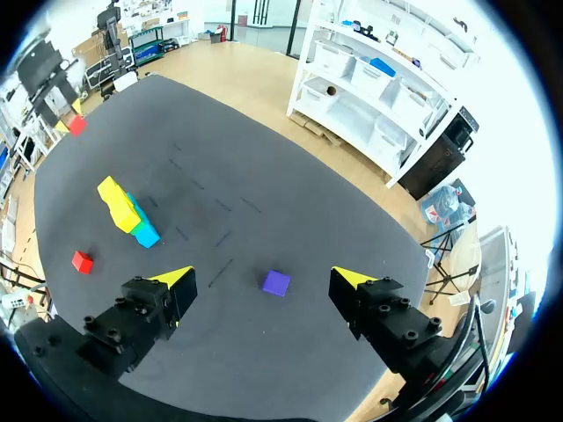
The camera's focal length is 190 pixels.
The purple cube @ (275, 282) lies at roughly 0.234 m from the camera.
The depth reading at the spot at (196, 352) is 0.193 m.
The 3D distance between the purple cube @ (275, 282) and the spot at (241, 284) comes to 0.056 m.
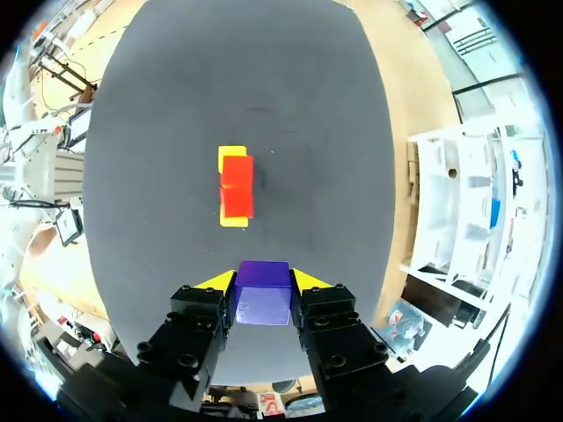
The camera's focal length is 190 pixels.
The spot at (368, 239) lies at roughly 0.346 m from the camera.
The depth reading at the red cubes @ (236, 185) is 0.183 m.
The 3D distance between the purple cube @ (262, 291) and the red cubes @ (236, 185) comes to 0.117 m.
